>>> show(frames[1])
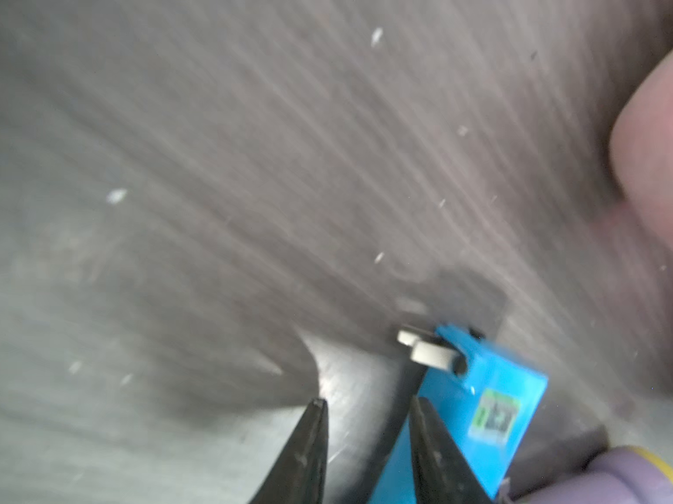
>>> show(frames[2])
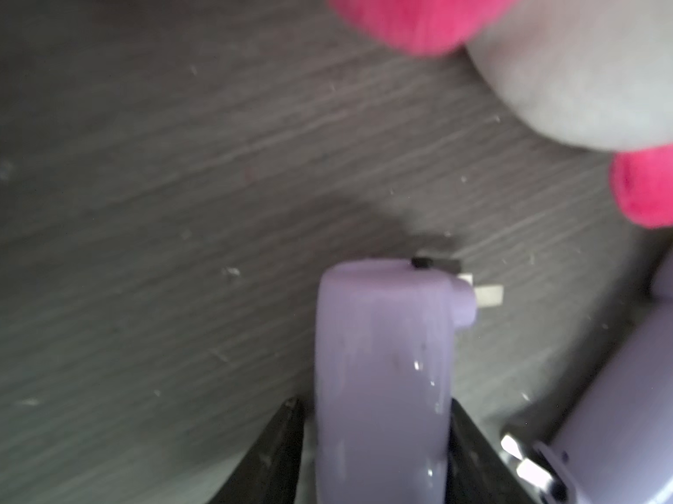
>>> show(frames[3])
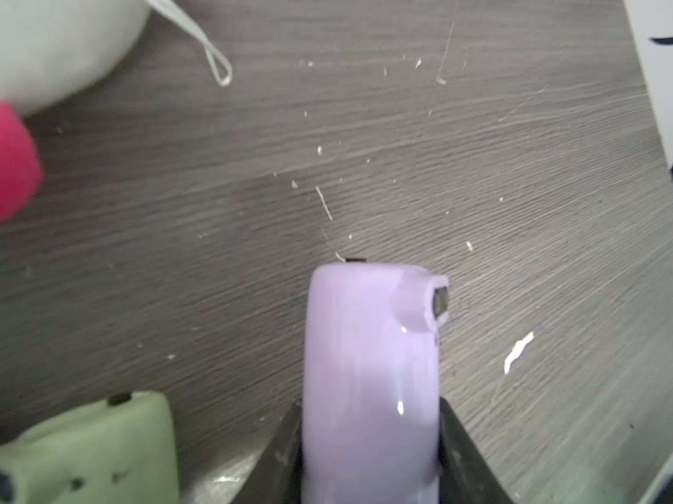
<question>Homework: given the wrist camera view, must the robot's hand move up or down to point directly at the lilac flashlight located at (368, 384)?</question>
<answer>Up.</answer>
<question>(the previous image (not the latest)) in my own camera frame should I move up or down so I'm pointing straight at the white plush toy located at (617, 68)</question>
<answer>Up.</answer>
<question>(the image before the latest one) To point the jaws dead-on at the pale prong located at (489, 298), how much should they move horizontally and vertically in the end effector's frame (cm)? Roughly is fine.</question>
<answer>4cm to the right, then 3cm up.</answer>
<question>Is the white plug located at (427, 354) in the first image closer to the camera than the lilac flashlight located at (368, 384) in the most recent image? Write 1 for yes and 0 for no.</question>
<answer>0</answer>
